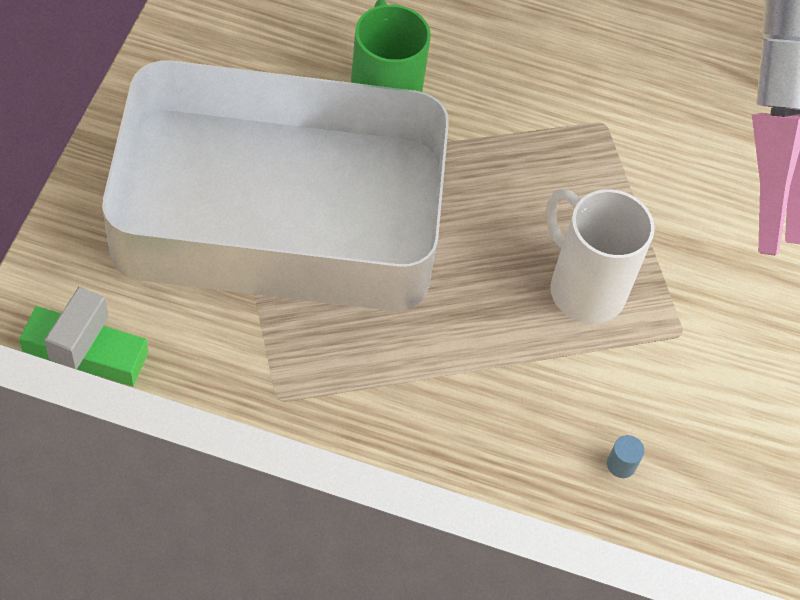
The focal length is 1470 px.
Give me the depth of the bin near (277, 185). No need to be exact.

5 feet

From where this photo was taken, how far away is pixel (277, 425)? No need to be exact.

4 feet

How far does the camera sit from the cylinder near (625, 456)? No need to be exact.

4 feet

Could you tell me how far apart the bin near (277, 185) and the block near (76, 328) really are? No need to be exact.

1 foot

